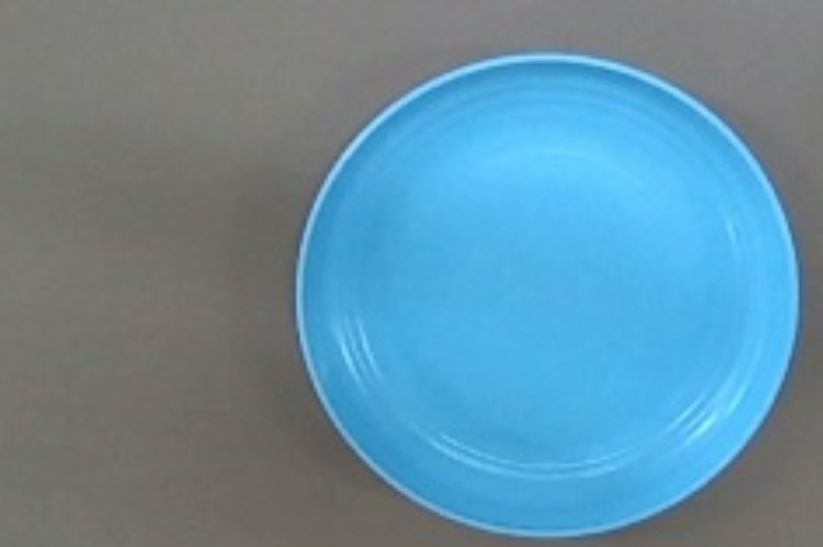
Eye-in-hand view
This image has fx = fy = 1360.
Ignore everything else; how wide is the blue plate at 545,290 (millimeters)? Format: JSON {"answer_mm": 196}
